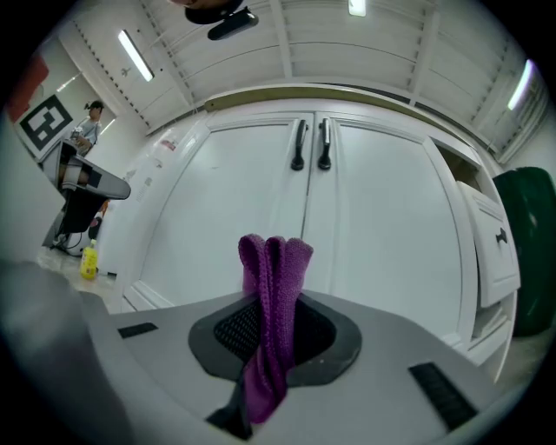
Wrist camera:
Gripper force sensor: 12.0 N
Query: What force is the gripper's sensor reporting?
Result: The gripper's sensor is reporting a force of 12.0 N.
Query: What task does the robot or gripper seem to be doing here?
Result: Possibly wiping or cleaning a cabinet
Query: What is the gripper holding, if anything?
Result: A purple cloth
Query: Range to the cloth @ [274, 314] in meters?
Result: 0.079 m
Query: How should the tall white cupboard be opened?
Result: Pull gently on its dark handles
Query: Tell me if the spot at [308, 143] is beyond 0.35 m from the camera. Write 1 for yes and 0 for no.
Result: 0
